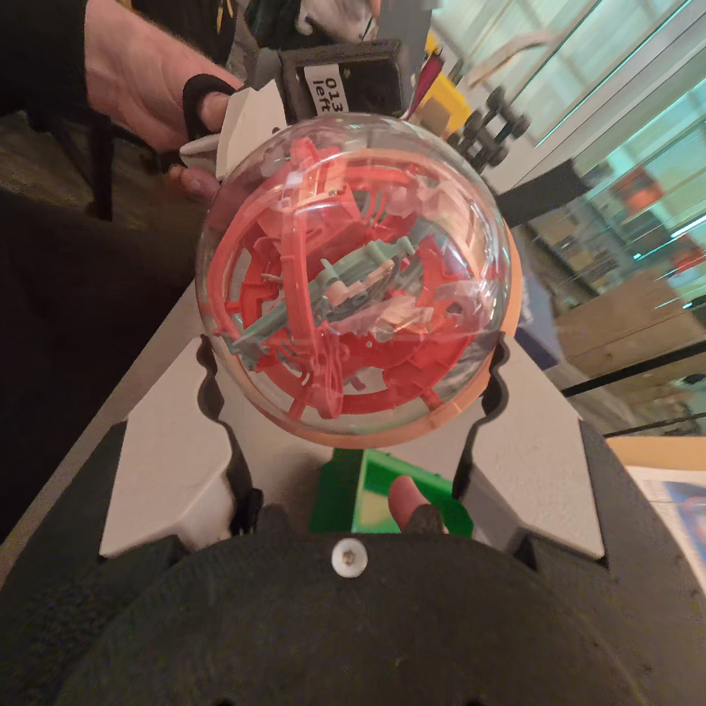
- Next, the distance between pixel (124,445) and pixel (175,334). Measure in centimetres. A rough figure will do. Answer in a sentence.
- A string stretched from pixel (124,445) to pixel (175,334) would measure 26cm.
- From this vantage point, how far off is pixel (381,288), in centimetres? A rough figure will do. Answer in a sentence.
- In this image, the depth of pixel (381,288) is roughly 12cm.
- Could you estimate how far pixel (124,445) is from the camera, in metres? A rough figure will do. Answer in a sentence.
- Relative to the camera, pixel (124,445) sits at a depth of 0.07m.
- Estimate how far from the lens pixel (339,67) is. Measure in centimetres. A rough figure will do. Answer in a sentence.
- In this image, the depth of pixel (339,67) is roughly 22cm.
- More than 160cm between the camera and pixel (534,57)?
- Yes
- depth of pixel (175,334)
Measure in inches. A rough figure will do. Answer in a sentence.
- Seen from the camera, pixel (175,334) lies at a depth of 12in.
